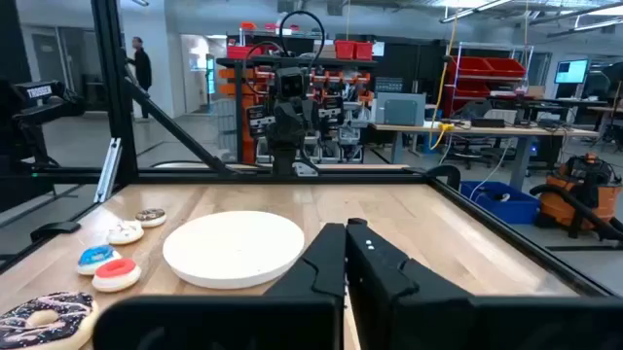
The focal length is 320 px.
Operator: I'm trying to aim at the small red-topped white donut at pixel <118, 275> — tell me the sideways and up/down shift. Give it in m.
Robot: left 0.239, down 0.182
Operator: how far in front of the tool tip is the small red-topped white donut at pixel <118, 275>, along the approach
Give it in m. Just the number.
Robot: 0.205
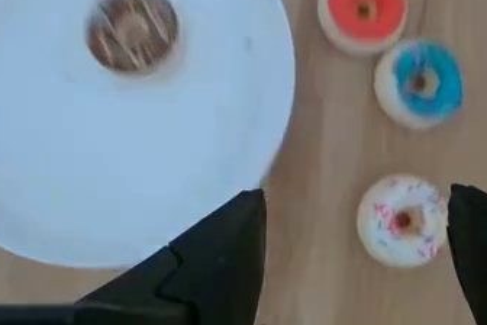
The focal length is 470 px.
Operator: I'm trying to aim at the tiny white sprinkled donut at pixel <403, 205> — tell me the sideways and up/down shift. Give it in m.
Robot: right 0.039, down 0.073
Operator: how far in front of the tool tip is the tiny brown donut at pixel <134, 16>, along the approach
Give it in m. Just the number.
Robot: 0.144
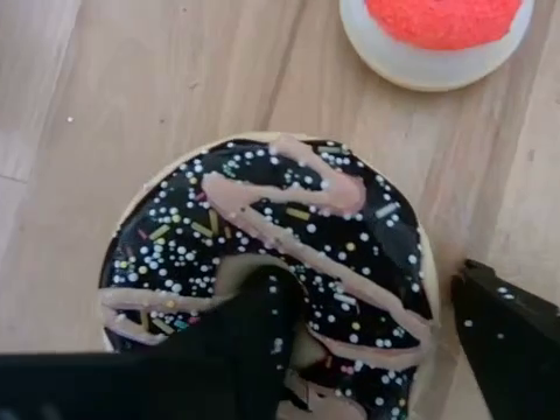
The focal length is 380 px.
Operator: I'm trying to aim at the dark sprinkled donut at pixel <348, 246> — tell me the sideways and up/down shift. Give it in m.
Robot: left 0.008, up 0.023
